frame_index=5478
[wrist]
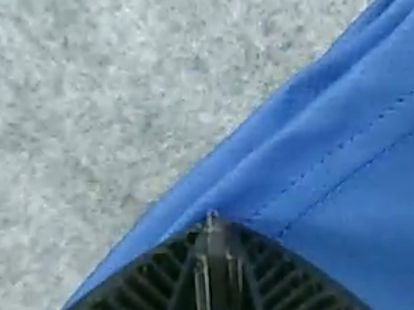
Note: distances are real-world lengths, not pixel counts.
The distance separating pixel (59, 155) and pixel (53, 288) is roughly three centimetres.
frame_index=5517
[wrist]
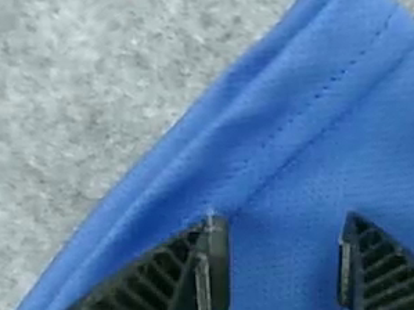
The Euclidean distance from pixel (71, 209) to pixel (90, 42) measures three centimetres.
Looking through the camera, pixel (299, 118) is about thirteen centimetres away.
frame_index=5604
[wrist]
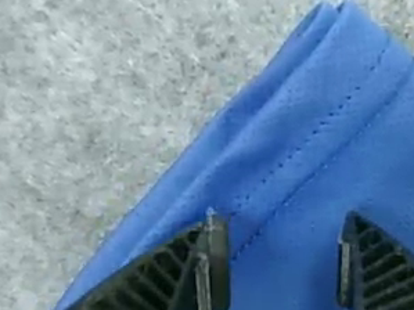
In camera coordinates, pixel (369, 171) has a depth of thirteen centimetres.
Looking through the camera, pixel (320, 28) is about thirteen centimetres away.
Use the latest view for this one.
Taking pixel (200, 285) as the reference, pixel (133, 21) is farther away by two centimetres.
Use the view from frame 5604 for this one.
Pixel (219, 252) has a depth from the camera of twelve centimetres.
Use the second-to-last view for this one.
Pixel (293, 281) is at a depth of thirteen centimetres.
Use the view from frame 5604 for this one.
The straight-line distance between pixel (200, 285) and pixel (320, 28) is six centimetres.
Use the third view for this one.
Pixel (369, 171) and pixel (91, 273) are six centimetres apart.
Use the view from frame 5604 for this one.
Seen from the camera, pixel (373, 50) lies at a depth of thirteen centimetres.
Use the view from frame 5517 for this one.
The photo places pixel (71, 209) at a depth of thirteen centimetres.
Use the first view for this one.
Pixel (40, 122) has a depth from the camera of thirteen centimetres.
